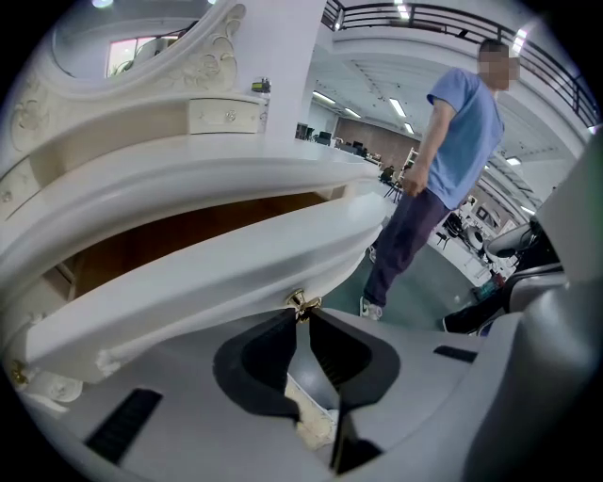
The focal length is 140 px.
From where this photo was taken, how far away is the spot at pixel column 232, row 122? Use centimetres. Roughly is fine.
25
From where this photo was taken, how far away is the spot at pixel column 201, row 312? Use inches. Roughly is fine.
3
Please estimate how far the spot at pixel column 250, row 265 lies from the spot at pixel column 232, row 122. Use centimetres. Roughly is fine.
35
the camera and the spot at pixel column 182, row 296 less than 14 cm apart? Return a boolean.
true
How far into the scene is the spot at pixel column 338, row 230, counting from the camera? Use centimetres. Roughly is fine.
11
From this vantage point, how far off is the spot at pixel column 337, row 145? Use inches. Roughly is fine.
194
